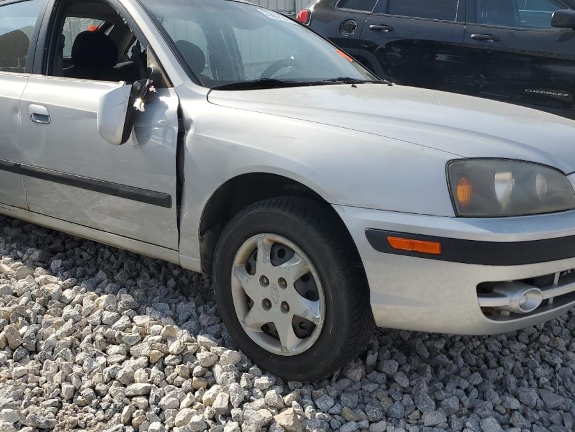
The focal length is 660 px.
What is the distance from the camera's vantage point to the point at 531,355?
289 cm

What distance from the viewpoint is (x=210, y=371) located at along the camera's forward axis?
274 centimetres

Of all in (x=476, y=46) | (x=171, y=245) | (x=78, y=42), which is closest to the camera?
(x=171, y=245)

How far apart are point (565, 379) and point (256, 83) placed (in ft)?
5.94

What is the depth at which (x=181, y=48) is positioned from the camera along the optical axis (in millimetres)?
3024

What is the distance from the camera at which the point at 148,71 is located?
9.73 ft

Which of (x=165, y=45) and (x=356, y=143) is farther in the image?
(x=165, y=45)

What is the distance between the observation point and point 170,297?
3.35 m

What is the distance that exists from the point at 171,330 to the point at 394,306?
44.4 inches

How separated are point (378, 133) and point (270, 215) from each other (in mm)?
505

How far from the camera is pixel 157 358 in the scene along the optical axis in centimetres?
277

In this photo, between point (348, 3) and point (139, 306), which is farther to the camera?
point (348, 3)

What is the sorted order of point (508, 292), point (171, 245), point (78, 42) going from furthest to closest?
point (78, 42)
point (171, 245)
point (508, 292)

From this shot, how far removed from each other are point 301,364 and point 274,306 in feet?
0.80

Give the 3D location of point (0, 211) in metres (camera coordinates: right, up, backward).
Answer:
(-1.71, 0.03, -3.85)

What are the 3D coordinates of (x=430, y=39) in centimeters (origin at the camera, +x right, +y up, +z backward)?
(134, 166, -615)

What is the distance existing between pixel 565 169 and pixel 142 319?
1934 mm

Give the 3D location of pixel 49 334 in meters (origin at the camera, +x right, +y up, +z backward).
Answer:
(-1.08, -0.54, -2.96)

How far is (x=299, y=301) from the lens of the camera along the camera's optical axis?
249 centimetres

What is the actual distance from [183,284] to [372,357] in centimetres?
118

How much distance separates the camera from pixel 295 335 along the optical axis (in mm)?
2561

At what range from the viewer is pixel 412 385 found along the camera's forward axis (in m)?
2.68

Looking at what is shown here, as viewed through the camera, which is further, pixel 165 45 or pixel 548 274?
pixel 165 45
